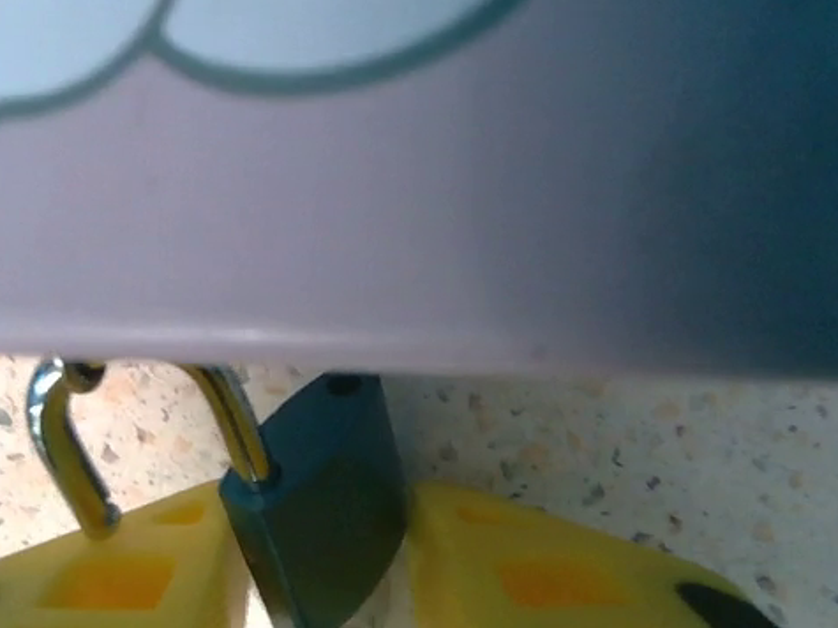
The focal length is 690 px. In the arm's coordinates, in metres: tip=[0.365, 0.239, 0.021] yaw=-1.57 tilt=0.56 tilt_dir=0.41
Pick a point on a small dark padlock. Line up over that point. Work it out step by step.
Small dark padlock: at (318, 528)
Spot straight below the gripper: (328, 514)
Error right in the image: about 0.002 m
Error up in the image: about 0.002 m
Image right, in the arm's axes = (cos(yaw), sin(yaw)) = (cos(-1.57), sin(-1.57)) = (0.001, -1.000)
Image up, in the arm's axes = (-sin(yaw), cos(yaw)) = (1.000, 0.001)
Move = error right * image right + error up * image up = 0.002 * (0.001, -1.000) + 0.002 * (1.000, 0.001) = (0.002, -0.002) m
New position = tip + move = (0.365, 0.239) + (0.002, -0.002) = (0.367, 0.237) m
Distance to move = sqrt(0.002^2 + (-0.002)^2) = 0.003 m
Already lined up (within 0.02 m)? 0.003 < 0.02, so yes
